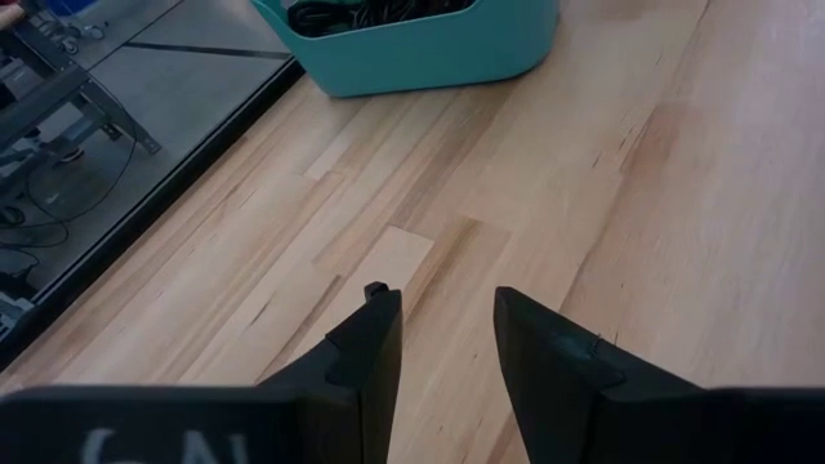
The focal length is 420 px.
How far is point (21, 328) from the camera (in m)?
0.354
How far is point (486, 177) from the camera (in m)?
0.321
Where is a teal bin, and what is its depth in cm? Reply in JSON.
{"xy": [480, 44], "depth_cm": 35.3}
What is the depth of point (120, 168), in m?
2.172
